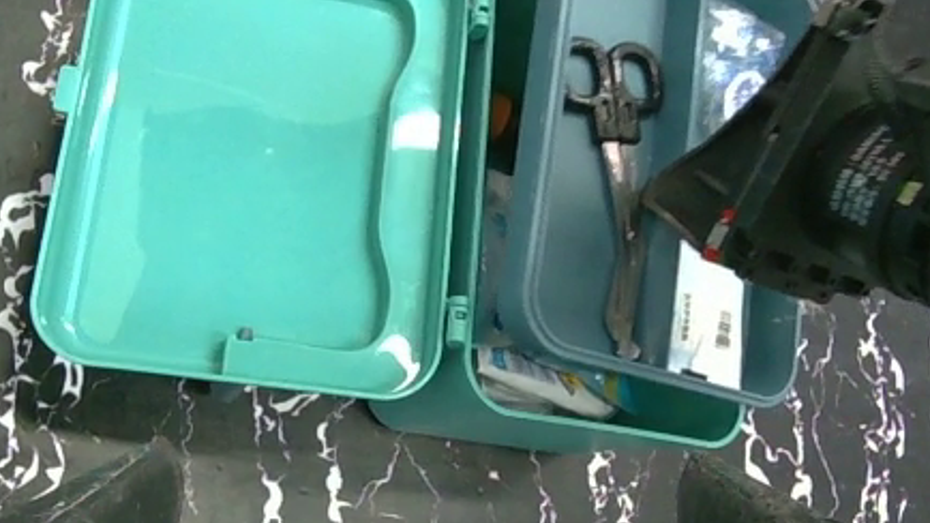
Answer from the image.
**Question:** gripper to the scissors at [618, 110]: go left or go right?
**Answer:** For the scissors at [618, 110], it's right.

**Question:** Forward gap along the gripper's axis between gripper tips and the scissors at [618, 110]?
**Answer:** Around 9.6in forward.

